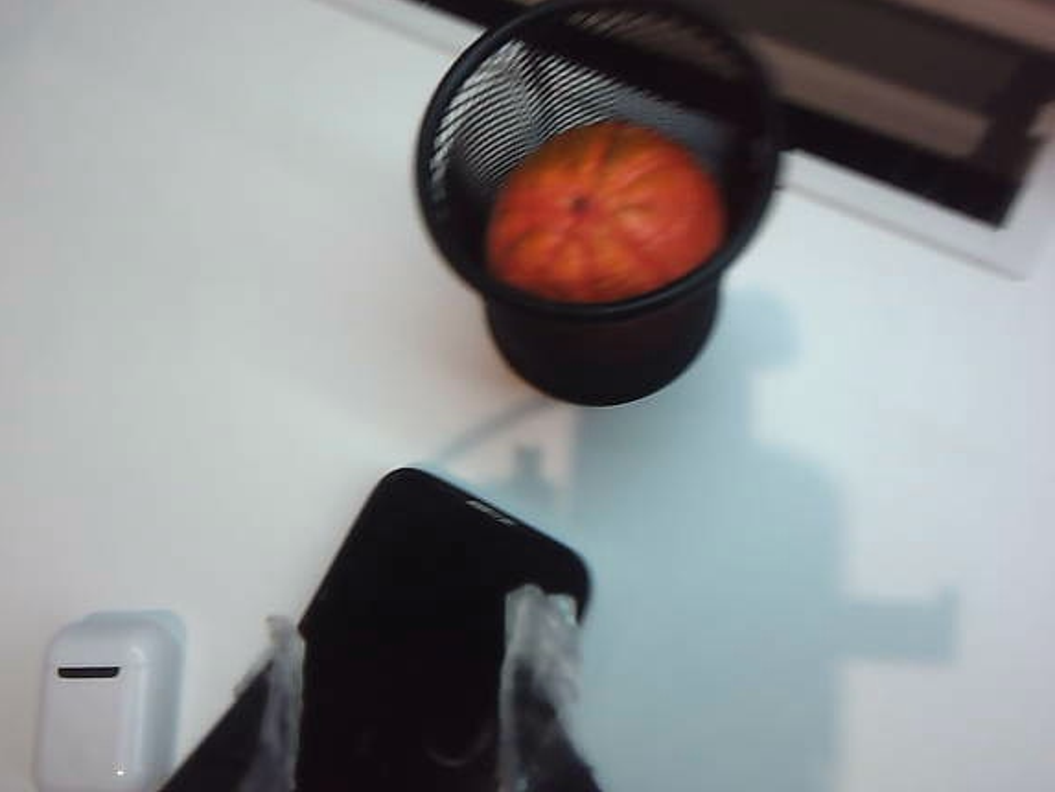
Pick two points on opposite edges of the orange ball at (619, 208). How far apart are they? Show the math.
True size: about 6.1 cm
Edge pixels: (486, 242), (715, 185)
Size in the image = sqrt((715 - 486)^2 + (242 - 185)^2) = 236 px
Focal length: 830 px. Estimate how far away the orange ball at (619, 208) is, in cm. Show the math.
Depth = focal length * true size / size in the image = 830 * 6.1 / 236 = 21.5 cm
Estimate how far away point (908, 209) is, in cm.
28.1
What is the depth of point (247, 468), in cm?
30.3
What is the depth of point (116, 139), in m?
0.356
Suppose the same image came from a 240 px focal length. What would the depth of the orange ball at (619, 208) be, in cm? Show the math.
Depth = focal length * true size / size in the image = 240 * 6.1 / 236 = 6.2 cm
